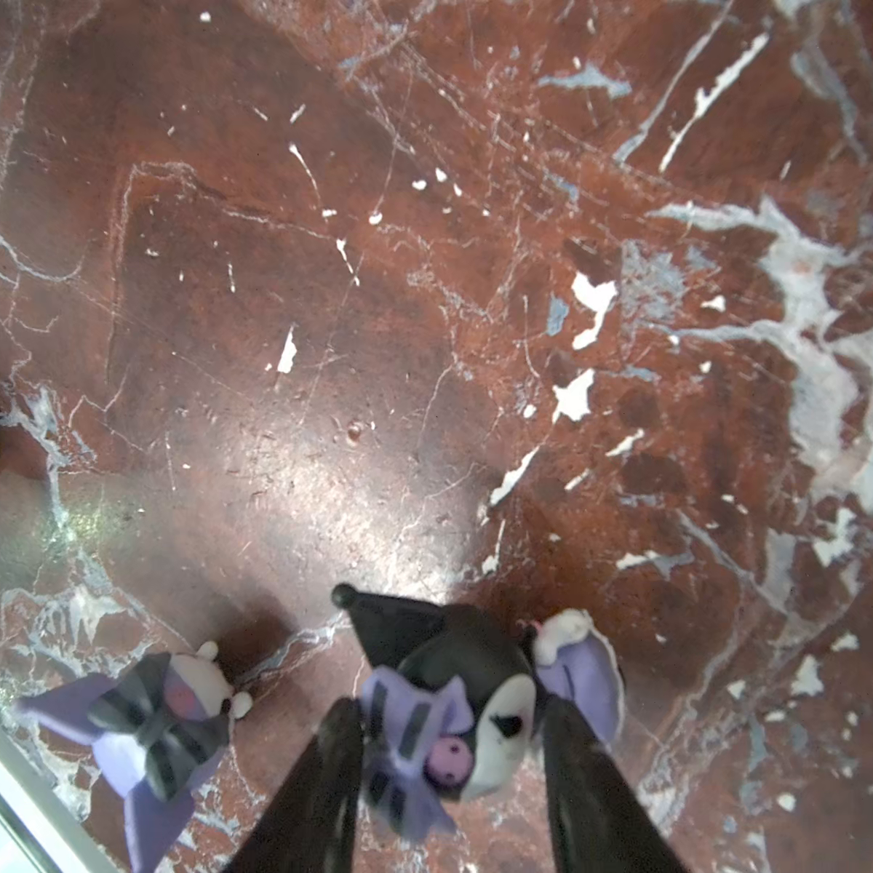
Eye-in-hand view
Question: To get the lilac-purple figurine at pixel (x=152, y=722) over to the lilac bow at pixel (x=409, y=716), would it have to go right or left in the image?
Answer: Right.

Question: Should the gripper move down or up in the image to stay away from the lilac-purple figurine at pixel (x=152, y=722)?
Answer: Up.

Question: i'm wondering: would 30 mm forward leave the fingertips short of the lilac-purple figurine at pixel (x=152, y=722)?
Answer: Nope.

